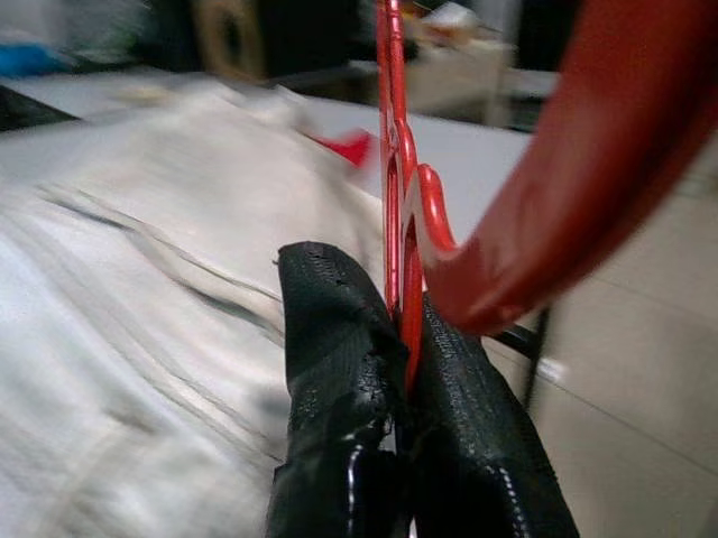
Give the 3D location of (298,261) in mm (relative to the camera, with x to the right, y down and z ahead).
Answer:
(-11, -1, 81)

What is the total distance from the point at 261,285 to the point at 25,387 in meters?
0.084

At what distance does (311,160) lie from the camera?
0.260 m

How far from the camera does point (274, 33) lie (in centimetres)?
86.8

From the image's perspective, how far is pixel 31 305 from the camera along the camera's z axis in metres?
0.160

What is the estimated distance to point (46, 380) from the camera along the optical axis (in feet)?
0.472

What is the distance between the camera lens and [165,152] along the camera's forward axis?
27.9cm

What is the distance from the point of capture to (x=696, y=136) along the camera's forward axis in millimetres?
34

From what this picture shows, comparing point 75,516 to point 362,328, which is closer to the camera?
point 362,328

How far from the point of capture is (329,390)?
0.200 feet

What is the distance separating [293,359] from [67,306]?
0.130 m

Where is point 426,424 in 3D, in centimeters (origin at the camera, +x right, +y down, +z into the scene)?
(0.9, 2.2, 6.2)

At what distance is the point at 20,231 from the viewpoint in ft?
0.637

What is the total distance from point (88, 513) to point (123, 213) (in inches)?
5.67

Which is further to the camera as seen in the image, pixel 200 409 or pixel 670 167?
pixel 200 409

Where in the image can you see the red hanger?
(395, 168)

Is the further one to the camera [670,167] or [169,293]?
[169,293]

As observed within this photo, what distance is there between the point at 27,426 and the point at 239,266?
0.292ft
